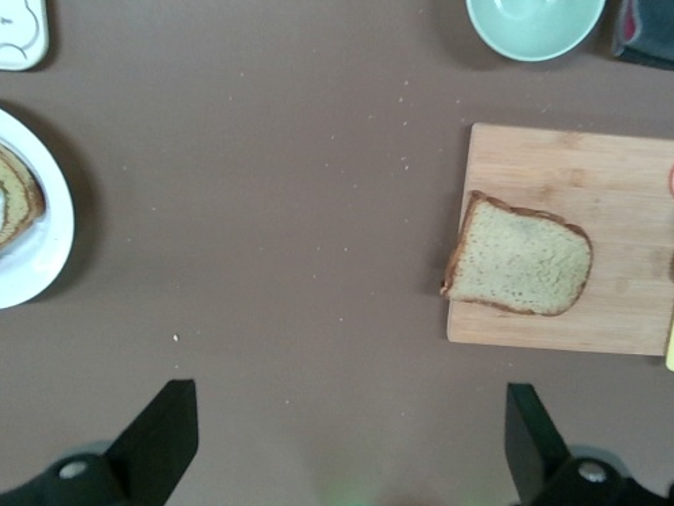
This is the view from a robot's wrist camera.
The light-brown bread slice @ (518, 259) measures 5 inches across.
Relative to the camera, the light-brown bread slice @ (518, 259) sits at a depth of 21 inches.
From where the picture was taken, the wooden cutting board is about 21 inches away.
